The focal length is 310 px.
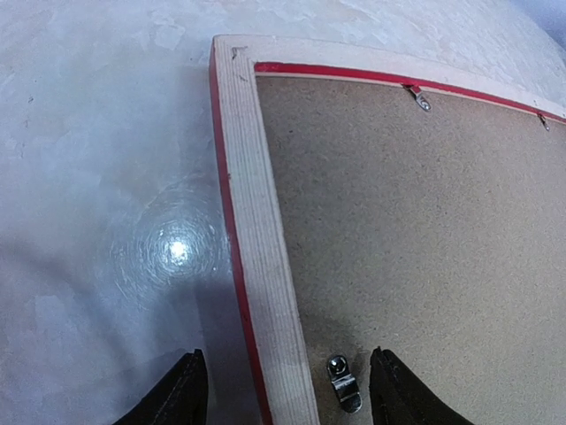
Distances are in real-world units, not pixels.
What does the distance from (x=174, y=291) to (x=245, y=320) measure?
0.027 m

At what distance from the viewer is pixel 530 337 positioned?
0.432ft

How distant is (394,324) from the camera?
11.0cm

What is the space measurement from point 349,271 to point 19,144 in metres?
0.142

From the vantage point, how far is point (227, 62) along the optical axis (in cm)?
11.1

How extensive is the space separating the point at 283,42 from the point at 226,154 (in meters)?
0.061

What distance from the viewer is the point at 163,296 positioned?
99 mm

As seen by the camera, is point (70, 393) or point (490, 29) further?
point (490, 29)

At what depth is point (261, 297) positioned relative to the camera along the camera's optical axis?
0.299 feet

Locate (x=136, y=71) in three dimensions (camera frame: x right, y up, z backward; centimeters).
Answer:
(-6.4, 6.2, -11.7)

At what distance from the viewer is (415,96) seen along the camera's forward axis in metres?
0.145

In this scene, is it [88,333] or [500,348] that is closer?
[88,333]

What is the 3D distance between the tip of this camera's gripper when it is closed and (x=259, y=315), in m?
0.022

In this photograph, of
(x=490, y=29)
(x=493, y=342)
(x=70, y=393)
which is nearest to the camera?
(x=70, y=393)

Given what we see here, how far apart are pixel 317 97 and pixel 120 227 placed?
0.306 ft

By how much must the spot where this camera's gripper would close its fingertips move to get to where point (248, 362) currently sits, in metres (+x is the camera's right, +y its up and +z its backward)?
(-0.014, -0.002, -0.007)

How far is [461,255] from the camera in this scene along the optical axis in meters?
0.128

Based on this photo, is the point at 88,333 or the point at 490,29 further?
the point at 490,29

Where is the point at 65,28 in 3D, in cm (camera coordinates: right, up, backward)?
(-11.0, 9.3, -11.1)

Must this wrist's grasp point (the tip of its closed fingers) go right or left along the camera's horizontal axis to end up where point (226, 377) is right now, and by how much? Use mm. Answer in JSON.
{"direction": "left", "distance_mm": 21}

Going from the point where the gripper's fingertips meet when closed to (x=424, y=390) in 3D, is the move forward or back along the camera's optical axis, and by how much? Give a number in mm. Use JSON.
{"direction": "back", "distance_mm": 30}

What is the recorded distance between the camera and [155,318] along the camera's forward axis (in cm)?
9.6

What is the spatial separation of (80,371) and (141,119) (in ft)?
0.321

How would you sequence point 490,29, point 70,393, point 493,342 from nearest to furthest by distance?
point 70,393
point 493,342
point 490,29

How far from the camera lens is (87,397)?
81mm

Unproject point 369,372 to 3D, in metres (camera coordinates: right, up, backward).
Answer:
(0.032, -0.059, -0.103)

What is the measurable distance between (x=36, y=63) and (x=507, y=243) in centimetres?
25.8
